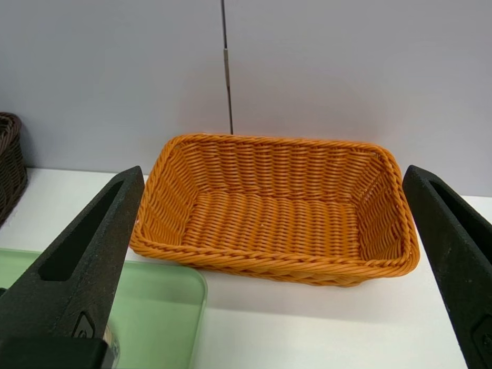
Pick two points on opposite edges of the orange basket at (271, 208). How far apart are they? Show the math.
Actual size ≈ 18.2 cm
Edges: (273, 279), (280, 138)
Apparent size = √((280 − 273)² + (279 − 138)²) = 141 px
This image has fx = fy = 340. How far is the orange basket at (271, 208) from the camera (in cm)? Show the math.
Distance = focal length × actual size ÷ apparent size = 340 × 18.2 ÷ 141 = 43.9 cm
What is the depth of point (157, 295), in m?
0.400
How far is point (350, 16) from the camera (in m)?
0.347
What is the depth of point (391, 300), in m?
0.391
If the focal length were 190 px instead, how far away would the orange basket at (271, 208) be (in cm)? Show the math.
Distance = focal length × actual size ÷ apparent size = 190 × 18.2 ÷ 141 = 24.5 cm
